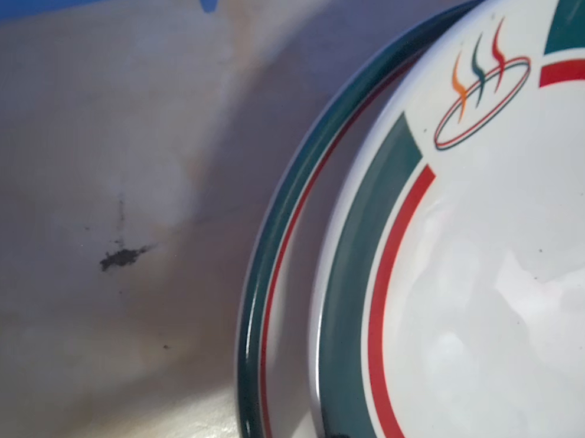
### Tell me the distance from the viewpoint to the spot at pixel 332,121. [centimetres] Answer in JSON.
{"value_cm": 9.9}

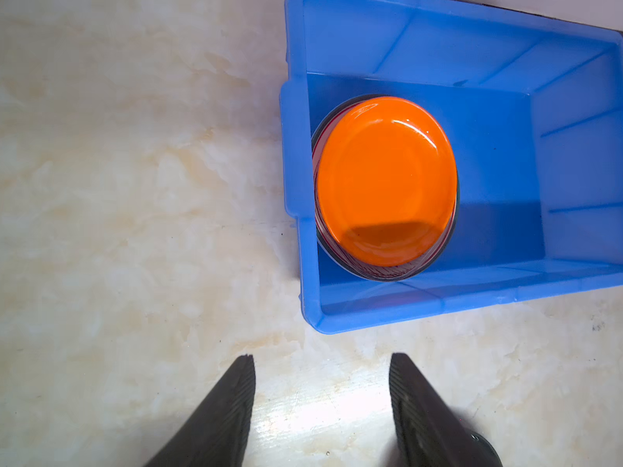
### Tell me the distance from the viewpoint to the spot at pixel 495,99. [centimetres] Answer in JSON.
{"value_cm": 34.2}

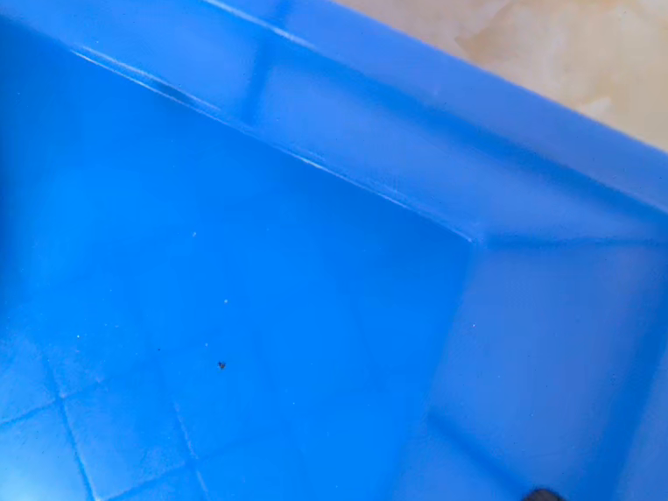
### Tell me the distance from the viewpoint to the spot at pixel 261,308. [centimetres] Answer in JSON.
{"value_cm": 21.1}

